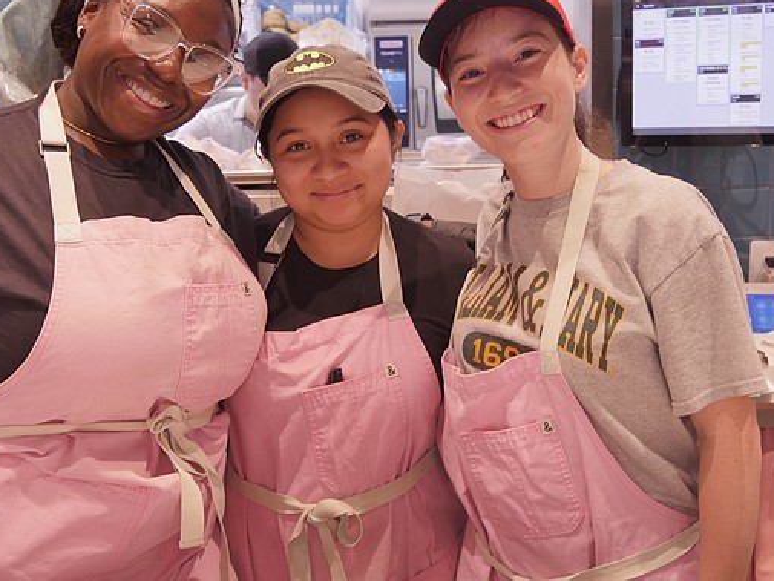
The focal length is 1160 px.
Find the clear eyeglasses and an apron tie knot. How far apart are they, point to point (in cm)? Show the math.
Clear eyeglasses: at (169, 39), depth ≈ 123.2 cm
Apron tie knot: at (189, 471), depth ≈ 123.2 cm
Gap across the image ≈ 45.8 cm
Depth gap = 123.2 − 123.2 = 0.0 cm
Distance = √(gap across the image² + depth gap²) = √(45.8² + 0.0²) = 45.8 cm
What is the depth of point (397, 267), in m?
1.394
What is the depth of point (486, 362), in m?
1.244
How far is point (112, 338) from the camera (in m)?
1.149
